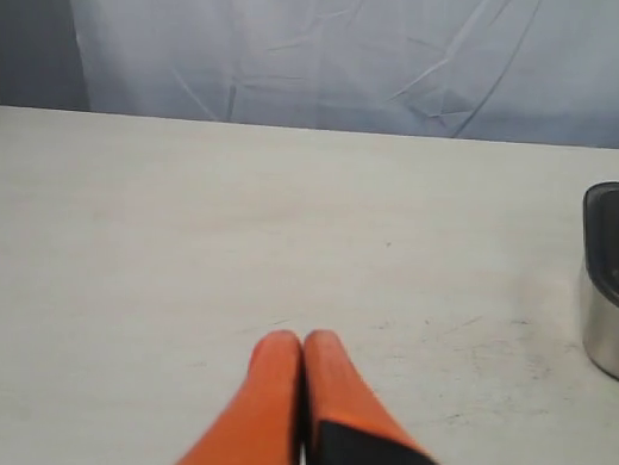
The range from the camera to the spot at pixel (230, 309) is 41.5 centimetres.
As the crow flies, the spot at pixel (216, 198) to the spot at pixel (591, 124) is 50.6 centimetres.
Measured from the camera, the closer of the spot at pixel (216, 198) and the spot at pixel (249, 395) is the spot at pixel (249, 395).
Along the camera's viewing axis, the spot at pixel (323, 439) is 8.0 centimetres out.
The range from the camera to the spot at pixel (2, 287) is 41.6 centimetres.
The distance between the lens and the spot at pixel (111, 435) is 32.2 centimetres.
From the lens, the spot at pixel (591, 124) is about 76.1 centimetres away.
